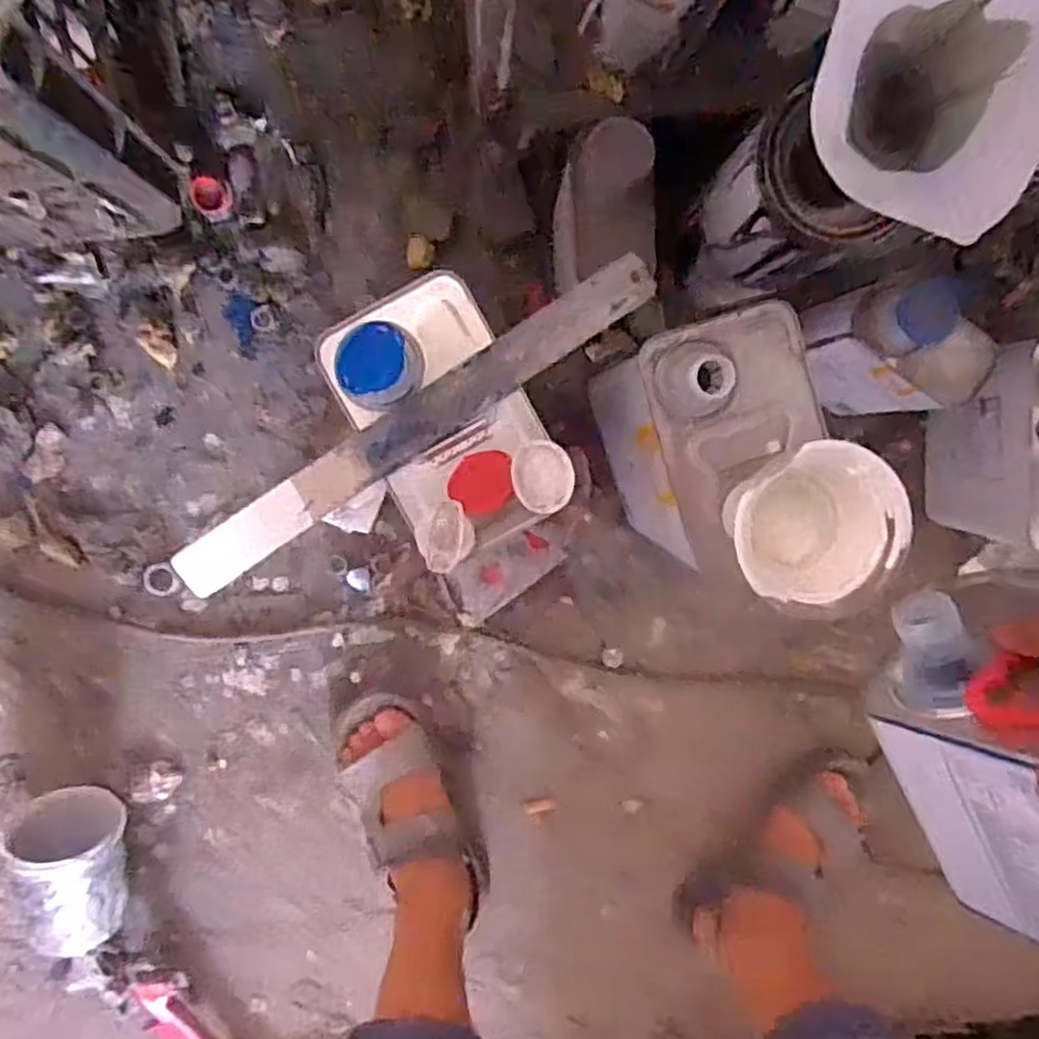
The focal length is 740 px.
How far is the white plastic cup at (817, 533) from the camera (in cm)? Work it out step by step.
Edges: (739, 568), (901, 480)
Physical span ≈ 10.1 cm
Apparent span = √((901 - 739)² + (568 - 480)²) = 184 px
Depth = focal length × physical span / apparent span = 740 × 10.1 / 184 = 40.6 cm
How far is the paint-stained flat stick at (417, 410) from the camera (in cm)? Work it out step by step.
Edges: (179, 582), (650, 270)
Physical span ≈ 35.1 cm
Apparent span = √((650 - 179)² + (582 - 270)²) = 565 px
Depth = focal length × physical span / apparent span = 740 × 35.1 / 565 = 46.0 cm
